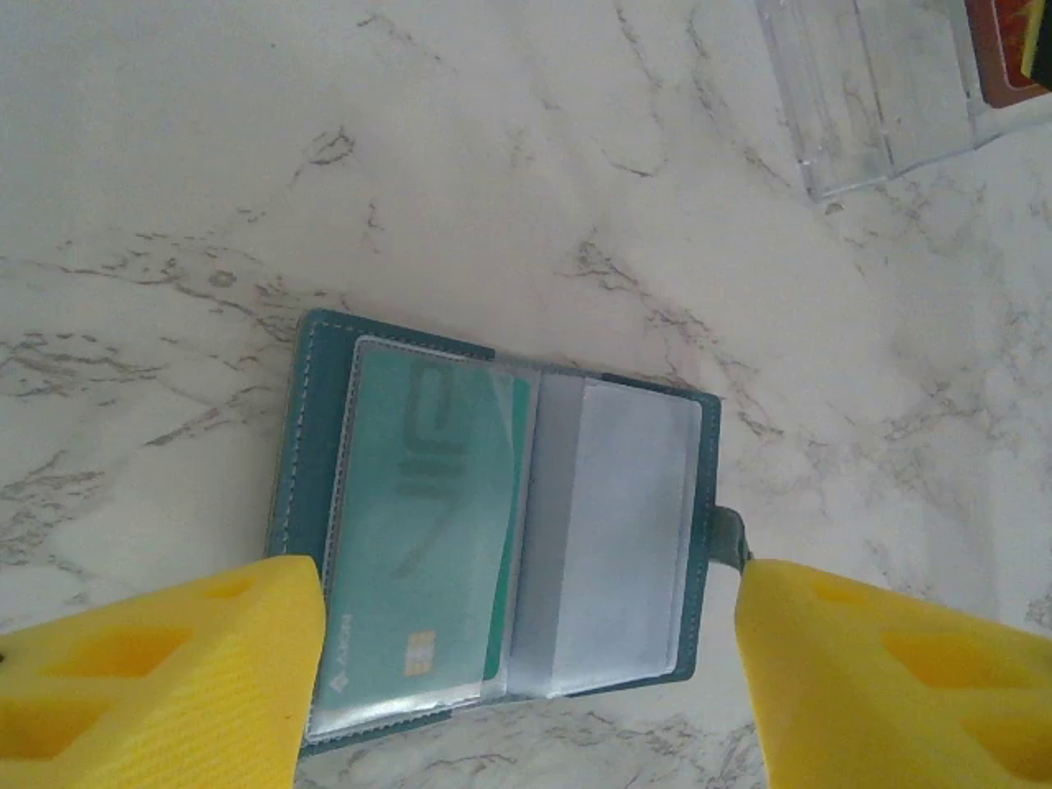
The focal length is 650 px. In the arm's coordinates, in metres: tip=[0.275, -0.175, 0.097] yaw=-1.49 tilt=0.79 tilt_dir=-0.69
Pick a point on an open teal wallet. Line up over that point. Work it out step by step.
Open teal wallet: pixel (502, 526)
Spot straight below the gripper: (364, 519)
Error right in the image ≈ 0.039 m
Error up in the image ≈ -0.005 m
Image right, in the arm's axes = (cos(yaw), sin(yaw)) = (cos(-1.49), sin(-1.49)) = (0.081, -0.997)
Image up, in the arm's axes = (-sin(yaw), cos(yaw)) = (0.997, 0.081)
Move = error right × image right + error up × image up = 0.039 × (0.081, -0.997) + (-0.005) × (0.997, 0.081) = (-0.002, -0.039) m
Target = tip + move = (0.275, -0.175) + (-0.002, -0.039) = (0.273, -0.214) m
Length of the move = √((-0.002)² + (-0.039)²) = 0.039 m
Lined up before the move (within 0.02 m)? 0.039 ≥ 0.02, so no
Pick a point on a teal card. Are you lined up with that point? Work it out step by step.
Teal card: pixel (419, 526)
Spot straight below the gripper: (364, 519)
Error right in the image ≈ 0.015 m
Error up in the image ≈ -0.003 m
Image right, in the arm's axes = (cos(yaw), sin(yaw)) = (cos(-1.49), sin(-1.49)) = (0.081, -0.997)
Image up, in the arm's axes = (-sin(yaw), cos(yaw)) = (0.997, 0.081)
Move = error right × image right + error up × image up = 0.015 × (0.081, -0.997) + (-0.003) × (0.997, 0.081) = (-0.002, -0.015) m
Target = tip + move = (0.275, -0.175) + (-0.002, -0.015) = (0.273, -0.190) m
Length of the move = √((-0.002)² + (-0.015)²) = 0.015 m
Lined up (within 0.02 m)? 0.015 < 0.02, so yes
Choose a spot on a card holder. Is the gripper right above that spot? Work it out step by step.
Card holder: pixel (863, 83)
Spot straight below the gripper: (364, 519)
Error right in the image ≈ 0.244 m
Error up in the image ≈ 0.181 m
Image right, in the arm's axes = (cos(yaw), sin(yaw)) = (cos(-1.49), sin(-1.49)) = (0.081, -0.997)
Image up, in the arm's axes = (-sin(yaw), cos(yaw)) = (0.997, 0.081)
Move = error right × image right + error up × image up = 0.244 × (0.081, -0.997) + 0.181 × (0.997, 0.081) = (0.200, -0.229) m
Target = tip + move = (0.275, -0.175) + (0.200, -0.229) = (0.475, -0.404) m
Length of the move = √(0.200² + (-0.229)²) = 0.304 m
Lined up (within 0.02 m)? 0.304 ≥ 0.02, so no
